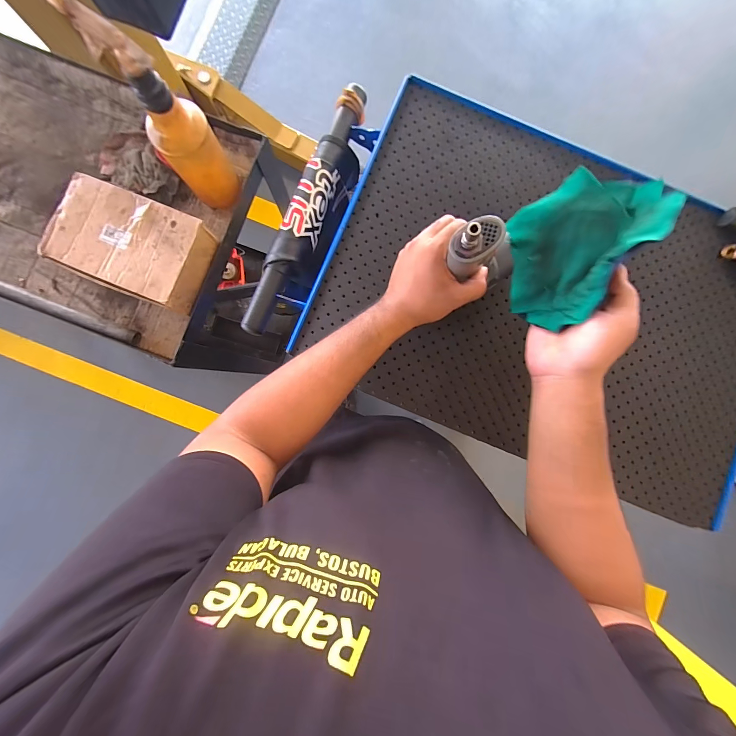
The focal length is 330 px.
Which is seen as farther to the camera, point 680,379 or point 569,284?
point 680,379

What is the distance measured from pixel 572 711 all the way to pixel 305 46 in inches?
87.56

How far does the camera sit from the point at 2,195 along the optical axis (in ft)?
2.042

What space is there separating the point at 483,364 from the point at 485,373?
0.014 m

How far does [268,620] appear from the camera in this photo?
0.157m

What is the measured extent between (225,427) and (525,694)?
296 millimetres

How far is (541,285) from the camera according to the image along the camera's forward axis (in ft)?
1.153

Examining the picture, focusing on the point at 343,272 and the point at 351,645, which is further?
the point at 343,272

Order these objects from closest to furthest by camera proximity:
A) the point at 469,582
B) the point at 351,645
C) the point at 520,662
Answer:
the point at 351,645 → the point at 520,662 → the point at 469,582

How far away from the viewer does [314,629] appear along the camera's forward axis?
16.0cm

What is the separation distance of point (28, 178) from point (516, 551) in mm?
1008

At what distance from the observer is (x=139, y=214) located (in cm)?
54.7

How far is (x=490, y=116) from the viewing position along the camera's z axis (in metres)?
0.499

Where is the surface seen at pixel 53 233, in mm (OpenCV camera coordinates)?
(-523, -224, 541)

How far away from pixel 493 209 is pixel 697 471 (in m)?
0.491

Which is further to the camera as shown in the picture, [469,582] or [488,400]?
[488,400]

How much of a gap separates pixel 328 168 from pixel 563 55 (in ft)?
6.174

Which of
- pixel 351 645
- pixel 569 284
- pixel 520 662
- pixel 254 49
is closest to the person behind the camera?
pixel 351 645

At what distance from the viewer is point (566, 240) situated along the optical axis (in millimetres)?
329

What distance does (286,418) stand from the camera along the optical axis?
338 mm

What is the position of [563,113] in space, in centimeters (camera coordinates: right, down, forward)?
(98.9, -128.5, 164.6)

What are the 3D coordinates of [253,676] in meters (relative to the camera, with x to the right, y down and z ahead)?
(-0.049, 0.132, 0.140)

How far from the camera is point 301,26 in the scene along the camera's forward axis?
1540 mm
